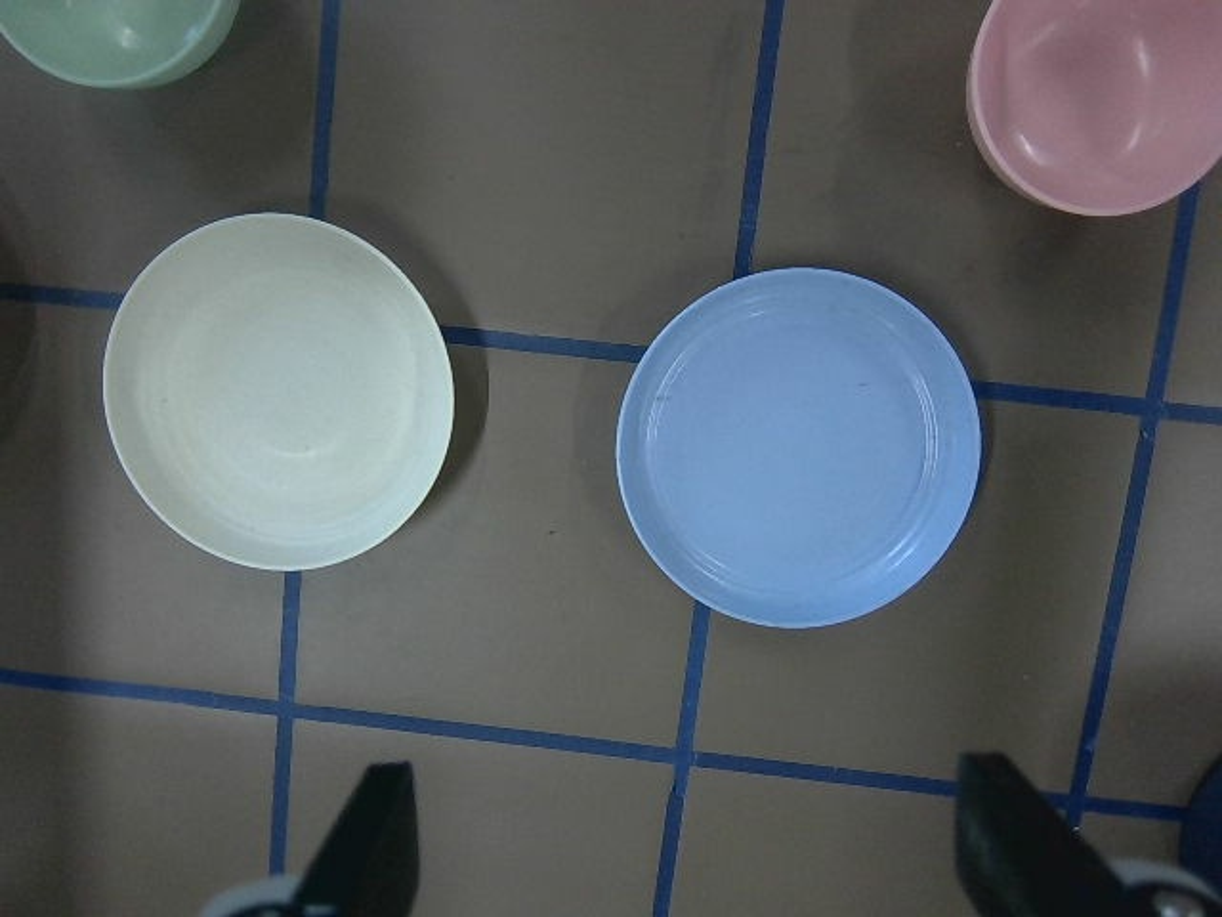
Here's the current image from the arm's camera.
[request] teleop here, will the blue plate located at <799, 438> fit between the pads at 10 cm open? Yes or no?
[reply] no
